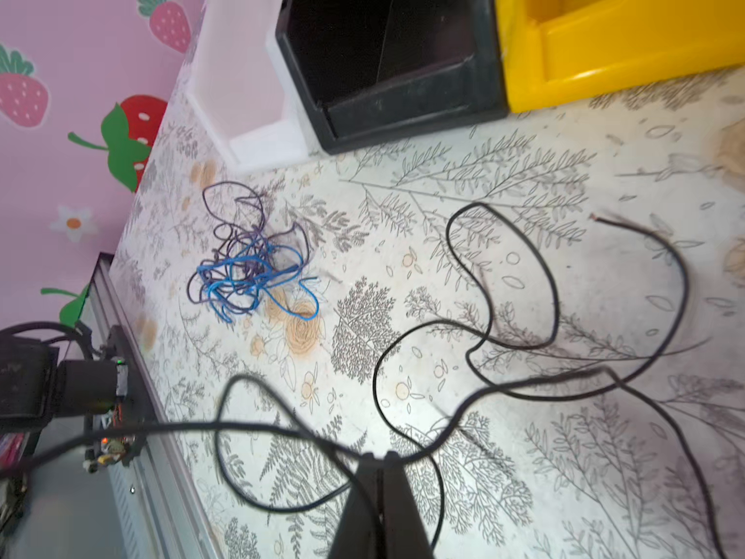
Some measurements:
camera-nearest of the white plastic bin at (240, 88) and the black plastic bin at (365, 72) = the black plastic bin
